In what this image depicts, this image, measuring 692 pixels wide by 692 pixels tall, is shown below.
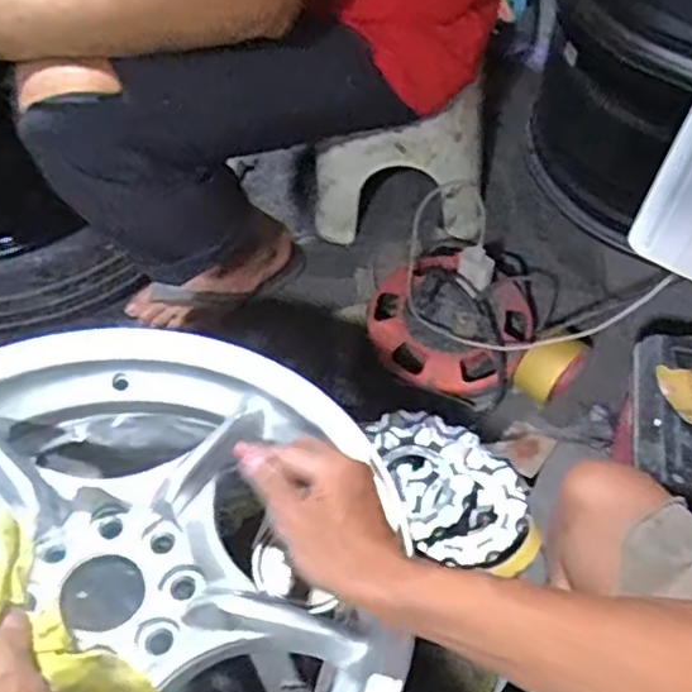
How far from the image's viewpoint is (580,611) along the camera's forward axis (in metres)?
0.39

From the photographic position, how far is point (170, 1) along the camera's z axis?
1.929ft

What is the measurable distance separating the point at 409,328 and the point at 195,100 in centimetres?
35.9

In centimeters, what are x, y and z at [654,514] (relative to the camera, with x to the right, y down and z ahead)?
(25.8, 14.1, 58.0)

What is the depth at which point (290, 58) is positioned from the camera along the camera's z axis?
0.66 m

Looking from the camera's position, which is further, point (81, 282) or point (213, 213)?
point (81, 282)

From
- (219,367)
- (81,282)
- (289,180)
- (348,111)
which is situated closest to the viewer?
(219,367)

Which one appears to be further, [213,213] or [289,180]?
[289,180]

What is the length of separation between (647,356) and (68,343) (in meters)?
0.54

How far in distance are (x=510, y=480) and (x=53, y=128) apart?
0.56 metres

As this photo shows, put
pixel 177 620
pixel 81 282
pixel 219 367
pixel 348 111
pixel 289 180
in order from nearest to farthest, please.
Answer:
pixel 177 620
pixel 219 367
pixel 348 111
pixel 81 282
pixel 289 180

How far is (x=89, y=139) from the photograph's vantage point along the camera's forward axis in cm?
63.8

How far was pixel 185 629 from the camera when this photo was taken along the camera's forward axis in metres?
0.49

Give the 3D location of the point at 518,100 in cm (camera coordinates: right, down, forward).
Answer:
(27.7, -39.0, 116.4)

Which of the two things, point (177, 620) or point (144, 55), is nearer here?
point (177, 620)

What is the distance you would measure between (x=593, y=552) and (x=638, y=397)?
0.20 m

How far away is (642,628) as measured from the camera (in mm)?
368

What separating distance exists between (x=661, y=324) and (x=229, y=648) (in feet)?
2.45

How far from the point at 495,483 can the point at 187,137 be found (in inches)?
18.91

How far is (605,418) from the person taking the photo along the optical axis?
34.68 inches

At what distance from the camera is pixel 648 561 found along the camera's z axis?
54.4 cm

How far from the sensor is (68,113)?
616 millimetres

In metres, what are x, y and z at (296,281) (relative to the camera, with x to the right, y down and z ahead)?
(-0.063, -0.086, 1.013)
